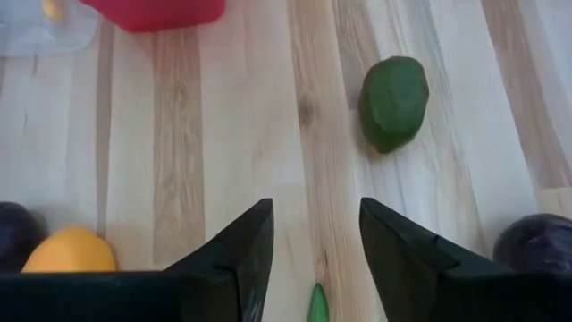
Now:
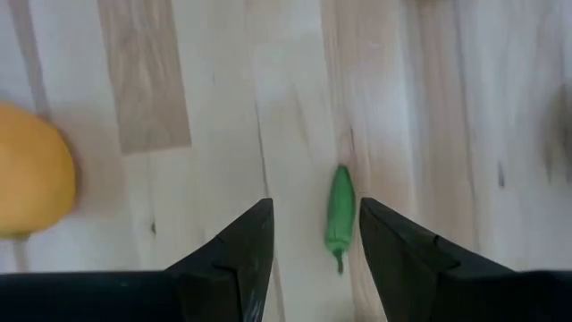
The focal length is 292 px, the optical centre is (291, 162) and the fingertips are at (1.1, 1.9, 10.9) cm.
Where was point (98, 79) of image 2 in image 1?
[145, 208]
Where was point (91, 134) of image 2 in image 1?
[132, 249]
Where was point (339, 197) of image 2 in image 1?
[315, 311]
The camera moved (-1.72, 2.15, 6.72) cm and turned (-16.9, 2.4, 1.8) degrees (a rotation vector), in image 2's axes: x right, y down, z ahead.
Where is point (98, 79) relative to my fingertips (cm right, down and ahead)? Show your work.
In image 1: (145, 208)
Lens distortion: small
Corrected for the turn = (145, 208) rotated by (16.9, -2.4, -1.8) degrees = (130, 126)
Shift in y = 126 - 79 = 47 px
Pixels from centre = 126 - 162 = -36 px
Depth = (focal length · move down - pixels from centre · move ahead) / shift = (292 · 2.15 - (-36) · 6.72) / 47 = (627.8 - (-241.92)) / 47 = 869.72 / 47 = 18.5 cm
Right of the camera ≈ -12.4 cm
Down from the camera ≈ -5.4 cm
From the fingertips = (right, down, depth) - fingertips = (-12.4, -5.4, 18.5) - (1.1, 1.9, 10.9) = (-13.5, -7.3, 7.6) cm
Would the fingertips close on that exact spot? no
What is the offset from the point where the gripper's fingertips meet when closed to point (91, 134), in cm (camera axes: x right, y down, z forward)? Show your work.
In image 1: (132, 249)
Lens distortion: small
Corrected for the turn = (132, 249) rotated by (16.9, -2.4, -1.8) degrees = (125, 166)
Shift in x = 125 - 91 = 34 px
Pixels from centre = 125 - 291 = -166 px
Depth = (focal length · move right - pixels from centre · move ahead) / shift = (292 · (-1.72) - (-166) · 6.72) / 34 = (-502.24 - (-1115.52)) / 34 = 613.28 / 34 = 18.0 cm
Right of the camera = (x - centre x) · depth / focal length = (91 - 291) · 18.0 / 292 = -12.3 cm
Down from the camera = (y - centre y) · depth / focal length = (134 - 162) · 18.0 / 292 = -1.7 cm
From the fingertips = (right, down, depth) - fingertips = (-12.3, -1.7, 18.0) - (1.1, 1.9, 10.9) = (-13.4, -3.6, 7.1) cm
Would the fingertips close on that exact spot? no
